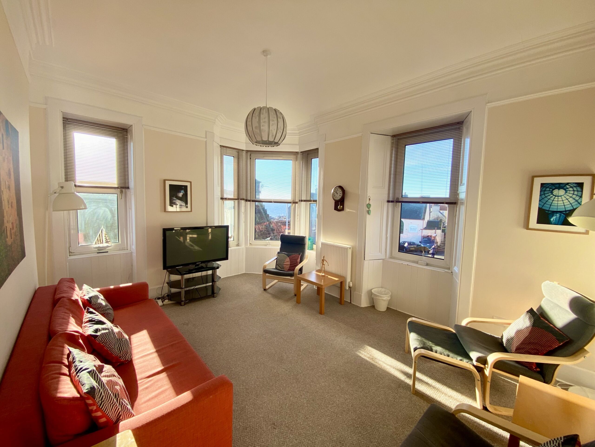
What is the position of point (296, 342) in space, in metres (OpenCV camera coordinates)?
(-0.01, 1.28, 2.68)

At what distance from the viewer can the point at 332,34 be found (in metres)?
2.12

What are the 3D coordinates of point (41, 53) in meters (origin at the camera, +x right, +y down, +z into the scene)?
(-2.58, -1.71, 2.52)

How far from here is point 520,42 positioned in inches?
85.2

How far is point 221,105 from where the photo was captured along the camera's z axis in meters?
3.75

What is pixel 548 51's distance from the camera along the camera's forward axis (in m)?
2.11

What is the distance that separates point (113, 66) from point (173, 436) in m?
3.47

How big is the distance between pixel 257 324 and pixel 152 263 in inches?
73.7

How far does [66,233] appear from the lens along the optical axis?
2.97m

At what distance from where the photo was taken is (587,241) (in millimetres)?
2027

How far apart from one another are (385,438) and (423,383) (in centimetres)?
70

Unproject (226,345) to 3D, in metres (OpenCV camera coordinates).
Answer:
(-0.74, 1.27, 2.59)

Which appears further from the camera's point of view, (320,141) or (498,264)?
(320,141)

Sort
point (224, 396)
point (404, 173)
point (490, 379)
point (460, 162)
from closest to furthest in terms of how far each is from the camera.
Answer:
point (224, 396) < point (490, 379) < point (460, 162) < point (404, 173)

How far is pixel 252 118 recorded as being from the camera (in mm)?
2400

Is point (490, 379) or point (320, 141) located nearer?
point (490, 379)

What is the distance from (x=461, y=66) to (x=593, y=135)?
1250 mm

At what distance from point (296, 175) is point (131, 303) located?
3440 mm

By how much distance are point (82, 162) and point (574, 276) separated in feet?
17.5

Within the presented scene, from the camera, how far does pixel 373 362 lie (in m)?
2.37

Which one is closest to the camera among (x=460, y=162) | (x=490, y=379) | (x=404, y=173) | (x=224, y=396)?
(x=224, y=396)

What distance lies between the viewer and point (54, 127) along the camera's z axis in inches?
111
